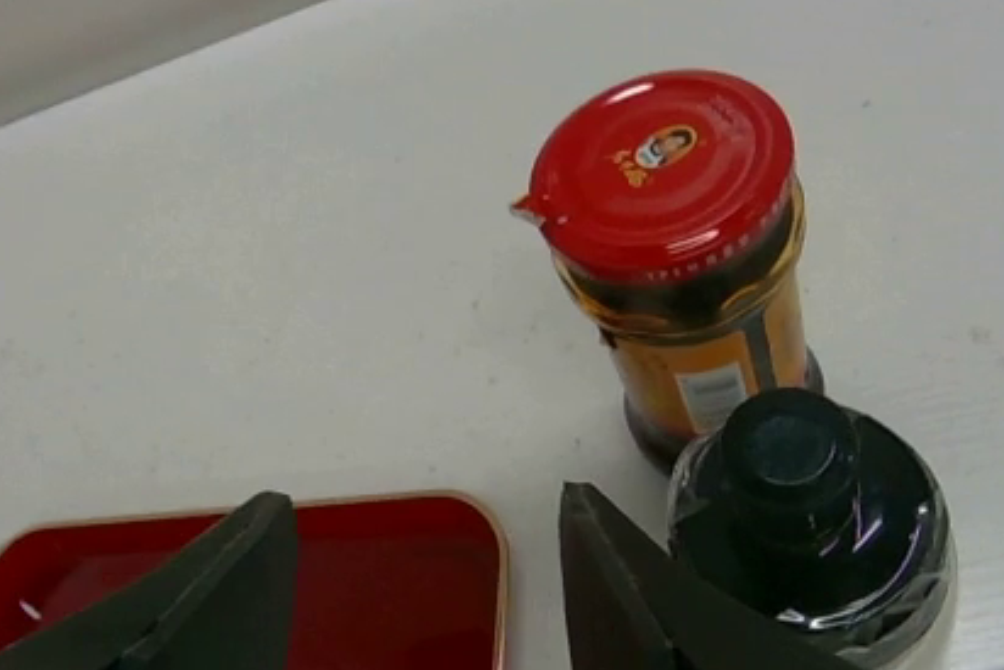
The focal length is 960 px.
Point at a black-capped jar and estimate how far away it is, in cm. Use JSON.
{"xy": [815, 512], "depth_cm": 17.7}
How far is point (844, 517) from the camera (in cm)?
18.6
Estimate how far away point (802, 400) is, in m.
0.181
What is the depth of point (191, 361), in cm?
45.8
